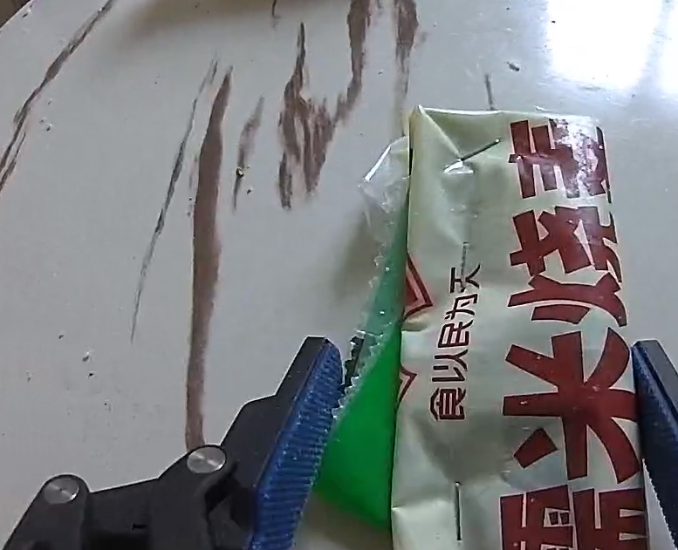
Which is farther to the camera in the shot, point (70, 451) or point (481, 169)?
point (70, 451)

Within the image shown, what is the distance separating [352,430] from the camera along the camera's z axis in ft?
0.391

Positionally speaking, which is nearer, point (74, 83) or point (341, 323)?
point (341, 323)

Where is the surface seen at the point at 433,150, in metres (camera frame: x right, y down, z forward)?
(0.023, -0.031, 0.135)

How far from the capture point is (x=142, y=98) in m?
0.238

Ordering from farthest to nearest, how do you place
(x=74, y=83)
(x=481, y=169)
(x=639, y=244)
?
(x=74, y=83) → (x=639, y=244) → (x=481, y=169)

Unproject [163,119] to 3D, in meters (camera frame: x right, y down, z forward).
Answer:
(-0.078, -0.063, 0.225)

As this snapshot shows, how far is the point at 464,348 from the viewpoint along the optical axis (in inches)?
4.43

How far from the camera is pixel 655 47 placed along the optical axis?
0.193m

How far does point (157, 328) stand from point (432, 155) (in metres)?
0.102

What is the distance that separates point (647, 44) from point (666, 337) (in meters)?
0.139

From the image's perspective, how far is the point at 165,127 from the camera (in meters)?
0.223

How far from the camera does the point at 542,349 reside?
10.4 centimetres

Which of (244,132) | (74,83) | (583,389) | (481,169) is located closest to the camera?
(583,389)

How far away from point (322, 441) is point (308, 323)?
2.19 inches

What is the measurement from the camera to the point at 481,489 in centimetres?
10.1

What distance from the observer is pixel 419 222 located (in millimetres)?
130

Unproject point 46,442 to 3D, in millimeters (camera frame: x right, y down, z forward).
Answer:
(-99, 56, 160)

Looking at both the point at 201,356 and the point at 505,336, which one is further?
the point at 201,356

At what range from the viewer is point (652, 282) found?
14.3 cm

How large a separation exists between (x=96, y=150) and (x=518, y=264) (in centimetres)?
19.2

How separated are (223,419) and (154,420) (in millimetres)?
24
